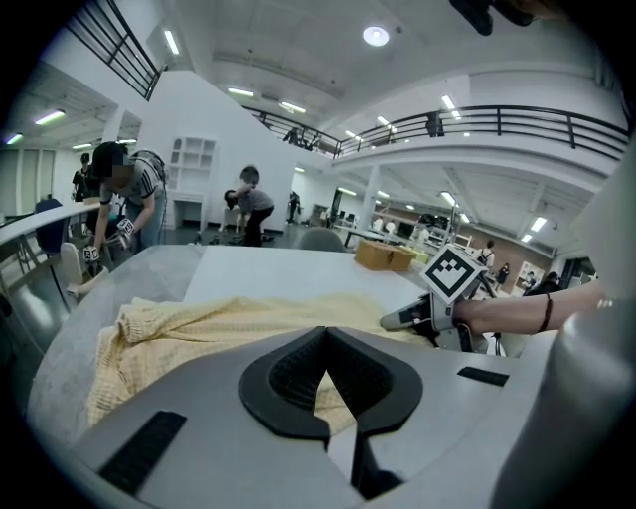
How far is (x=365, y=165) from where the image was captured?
3722 millimetres

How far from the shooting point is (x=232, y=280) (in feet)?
1.01

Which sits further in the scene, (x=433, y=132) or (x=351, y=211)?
(x=351, y=211)

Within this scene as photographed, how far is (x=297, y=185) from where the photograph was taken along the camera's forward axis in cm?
564.5

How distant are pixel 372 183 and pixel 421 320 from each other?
12.987 feet

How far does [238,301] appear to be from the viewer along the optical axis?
215 millimetres

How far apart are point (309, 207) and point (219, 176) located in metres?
3.87

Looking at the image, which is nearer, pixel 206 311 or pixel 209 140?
pixel 206 311

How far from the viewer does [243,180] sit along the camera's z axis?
300.8 cm

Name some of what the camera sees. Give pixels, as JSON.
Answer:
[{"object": "mezzanine railing", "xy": [516, 117]}]

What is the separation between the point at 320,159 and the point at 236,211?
372.0 centimetres

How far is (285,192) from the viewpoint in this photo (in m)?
3.63

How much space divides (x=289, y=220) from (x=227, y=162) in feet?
10.37

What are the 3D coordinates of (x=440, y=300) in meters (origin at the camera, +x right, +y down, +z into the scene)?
(0.166, 0.068, 0.176)

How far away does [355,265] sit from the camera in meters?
0.60

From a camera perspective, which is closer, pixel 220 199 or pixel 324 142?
pixel 220 199

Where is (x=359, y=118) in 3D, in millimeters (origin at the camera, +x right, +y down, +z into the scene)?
(1569, -5907, 5197)

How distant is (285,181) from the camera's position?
3531 mm
